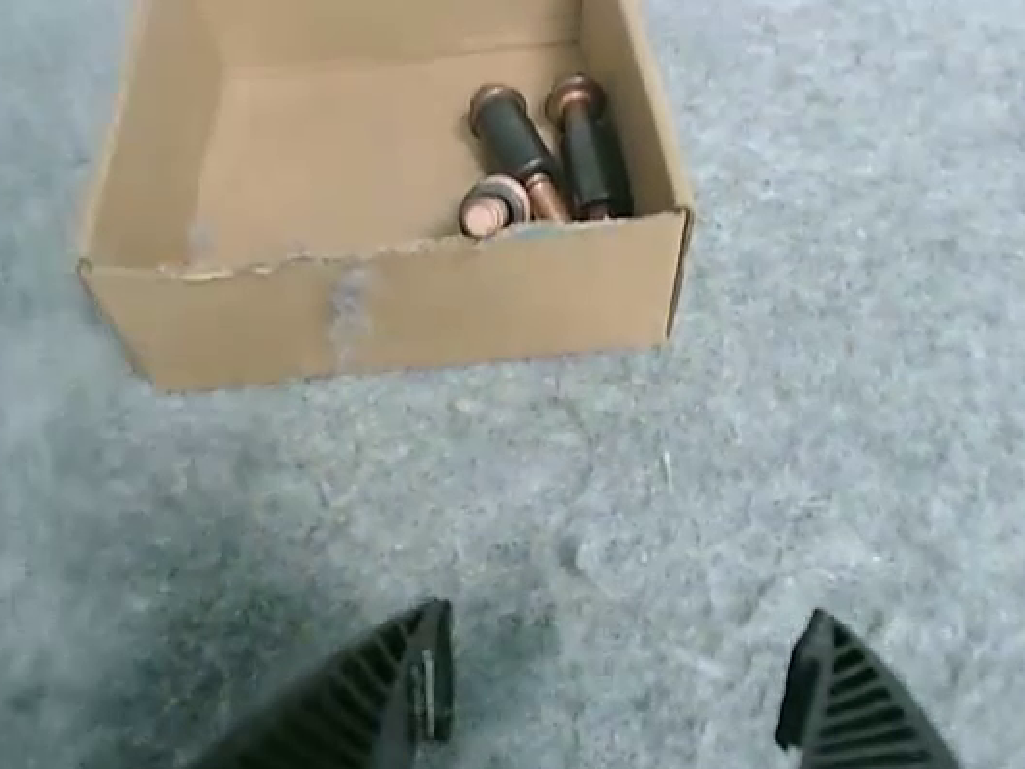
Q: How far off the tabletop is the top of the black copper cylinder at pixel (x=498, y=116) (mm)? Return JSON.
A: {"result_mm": 21}
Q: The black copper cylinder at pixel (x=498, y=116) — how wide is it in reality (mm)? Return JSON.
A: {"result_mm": 17}
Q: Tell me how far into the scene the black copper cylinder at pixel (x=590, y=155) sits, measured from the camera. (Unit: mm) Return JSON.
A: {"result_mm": 272}
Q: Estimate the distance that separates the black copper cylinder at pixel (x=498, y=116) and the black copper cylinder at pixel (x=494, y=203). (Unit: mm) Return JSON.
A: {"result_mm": 85}
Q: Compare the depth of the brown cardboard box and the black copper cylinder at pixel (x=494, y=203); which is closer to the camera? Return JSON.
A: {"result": "black copper cylinder"}
